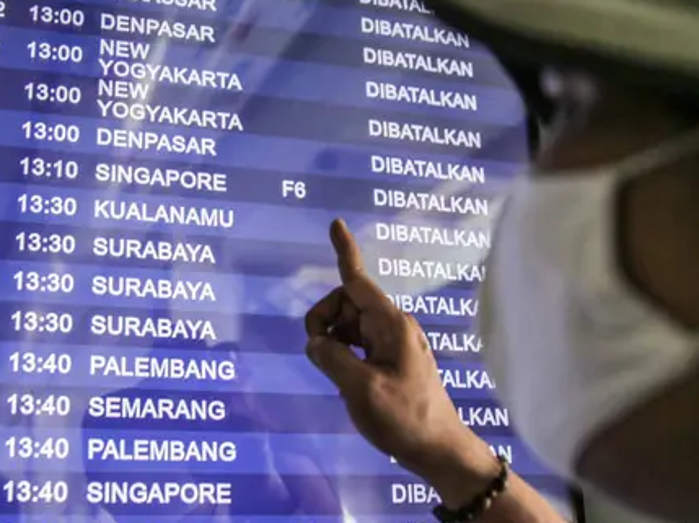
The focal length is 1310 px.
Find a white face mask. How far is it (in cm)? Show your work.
Location: (577, 307)
Endpoints: (554, 470), (603, 167)
Apparent size = sqrt((603 - 554)^2 + (470 - 167)^2) = 307 px
Actual size: about 13.0 cm
Distance from the camera = focal length * actual size / apparent size = 1310 * 13.0 / 307 = 55.5 cm
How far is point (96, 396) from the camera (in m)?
0.734
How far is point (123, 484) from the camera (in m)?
0.723
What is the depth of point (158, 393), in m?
0.745
